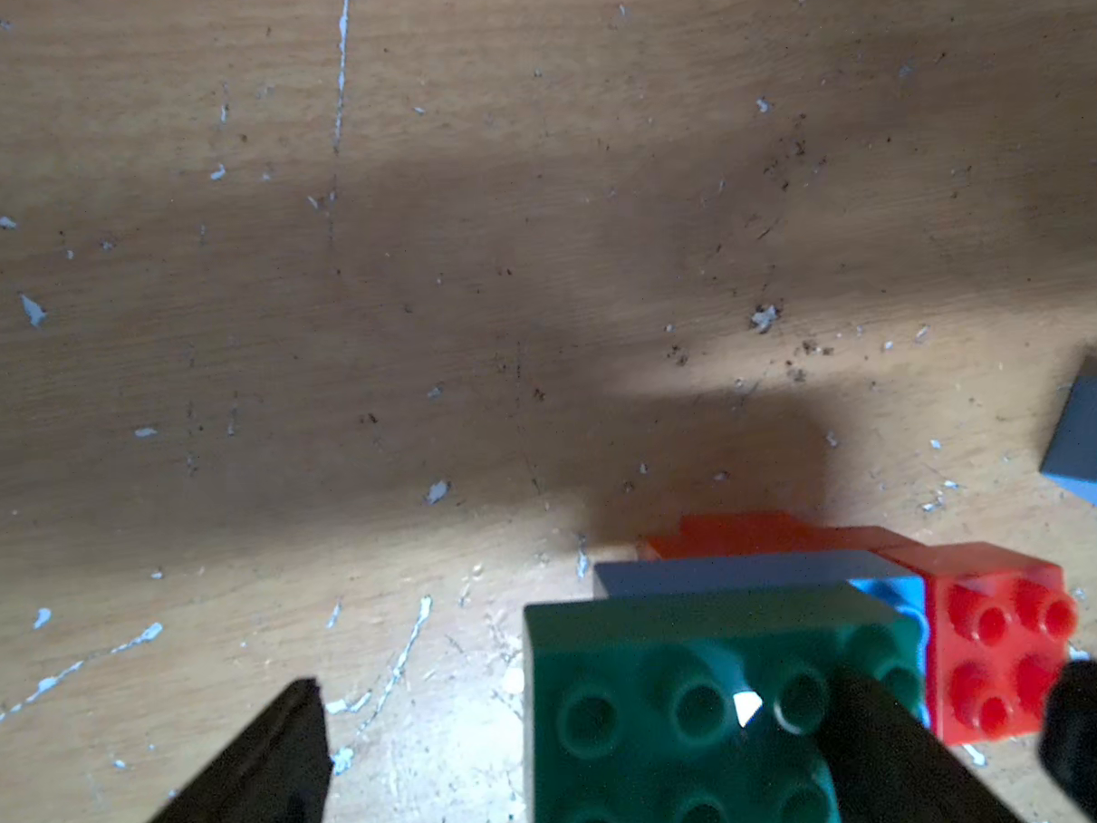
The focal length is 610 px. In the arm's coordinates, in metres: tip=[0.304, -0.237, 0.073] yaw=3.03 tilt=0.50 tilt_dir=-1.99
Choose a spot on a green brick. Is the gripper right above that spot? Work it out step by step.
Green brick: pixel (650, 779)
Where the gripper would land: (562, 704)
Gap right in the picture ≈ 0.008 m
Gap up in the picture ≈ 0.000 m
Picture right, in the arm's axes = (cos(yaw), sin(yaw)) = (cos(3.03), sin(3.03)) = (-0.994, 0.111)
Picture up, in the arm's axes = (-sin(yaw), cos(yaw)) = (-0.111, -0.994)
Move = gap right × picture right + gap up × picture up = 0.008 × (-0.994, 0.111) + 0.000 × (-0.111, -0.994) = (-0.008, 0.001) m
New position = tip + move = (0.304, -0.237) + (-0.008, 0.001) = (0.296, -0.236) m
Length of the move = √((-0.008)² + 0.001²) = 0.008 m
Lined up (within 0.02 m)? 0.008 < 0.02, so yes
